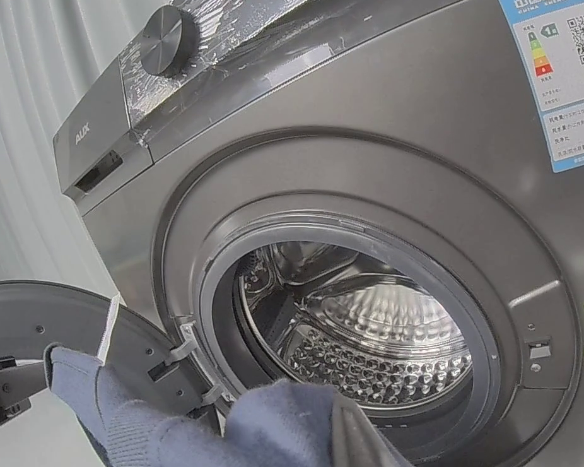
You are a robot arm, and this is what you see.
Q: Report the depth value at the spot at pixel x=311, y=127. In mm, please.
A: 225
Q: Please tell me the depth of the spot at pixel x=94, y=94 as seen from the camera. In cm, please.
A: 32.4
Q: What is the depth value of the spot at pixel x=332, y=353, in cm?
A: 57.0
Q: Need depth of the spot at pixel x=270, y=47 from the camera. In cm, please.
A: 21.0
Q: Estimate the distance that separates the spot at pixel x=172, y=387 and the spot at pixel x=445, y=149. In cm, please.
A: 39.7
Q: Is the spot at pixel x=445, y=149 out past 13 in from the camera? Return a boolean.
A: false
